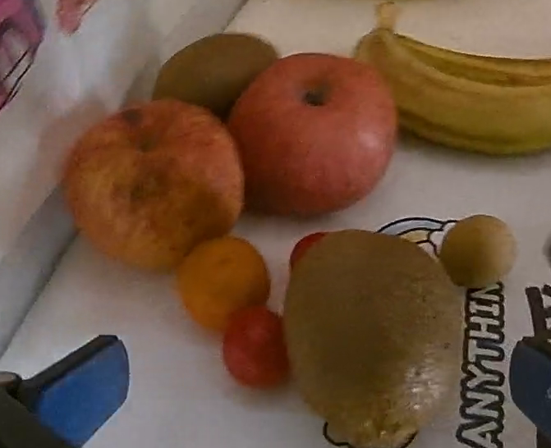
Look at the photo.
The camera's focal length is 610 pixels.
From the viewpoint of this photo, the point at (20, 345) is 21.4 cm away.
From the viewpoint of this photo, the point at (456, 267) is 22.1 cm away.
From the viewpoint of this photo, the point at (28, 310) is 22.8 cm away.
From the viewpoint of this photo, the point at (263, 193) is 24.3 cm away.
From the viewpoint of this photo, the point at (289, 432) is 18.9 cm away.
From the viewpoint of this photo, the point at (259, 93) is 23.9 cm away.
